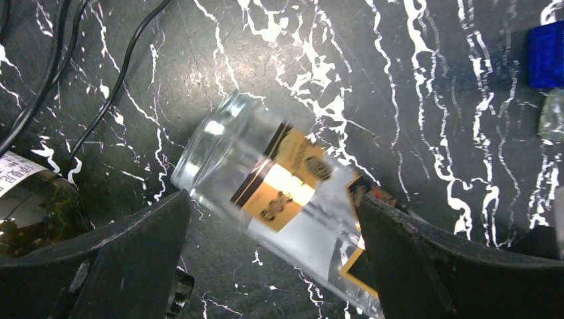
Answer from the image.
Please estimate the fingertips' distance from the bottle near (x=44, y=219).
[a] 54.1 cm [b] 26.7 cm [c] 13.2 cm
c

